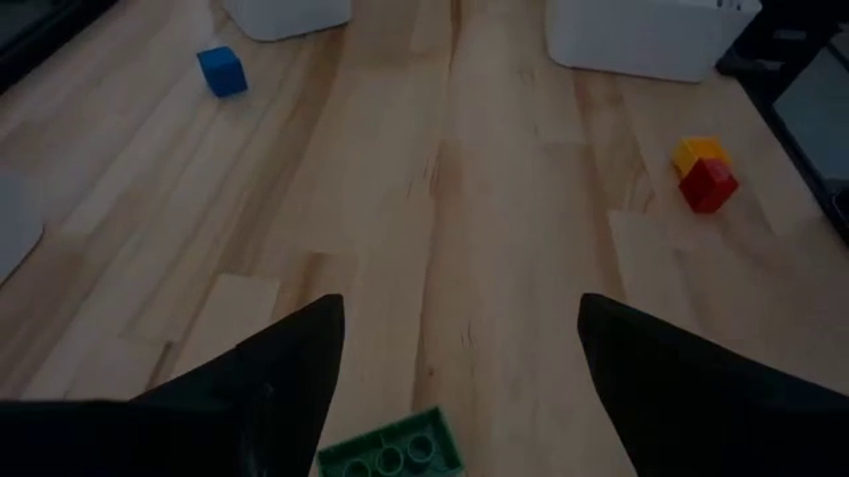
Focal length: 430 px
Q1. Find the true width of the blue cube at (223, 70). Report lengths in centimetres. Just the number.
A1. 3.4

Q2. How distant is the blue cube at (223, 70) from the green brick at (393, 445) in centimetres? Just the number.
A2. 34.6

